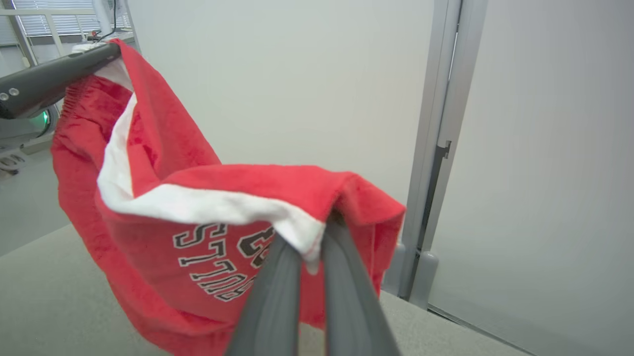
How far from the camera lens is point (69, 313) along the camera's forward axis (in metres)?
0.31

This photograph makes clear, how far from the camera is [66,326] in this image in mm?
290

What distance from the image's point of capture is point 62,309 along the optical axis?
12.29 inches

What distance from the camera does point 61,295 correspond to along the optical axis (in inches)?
13.11

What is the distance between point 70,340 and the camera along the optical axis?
0.901ft

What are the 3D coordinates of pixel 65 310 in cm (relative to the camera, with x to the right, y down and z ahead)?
(-33.8, 18.7, 31.1)

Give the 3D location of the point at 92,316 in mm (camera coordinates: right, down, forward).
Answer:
(-294, 190, 307)

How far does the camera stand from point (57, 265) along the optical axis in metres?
0.39

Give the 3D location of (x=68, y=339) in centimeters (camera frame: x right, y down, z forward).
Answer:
(-29.8, 20.2, 27.4)

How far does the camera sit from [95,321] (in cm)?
30.1

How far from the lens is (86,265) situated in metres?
0.39

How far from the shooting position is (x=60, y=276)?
368 millimetres
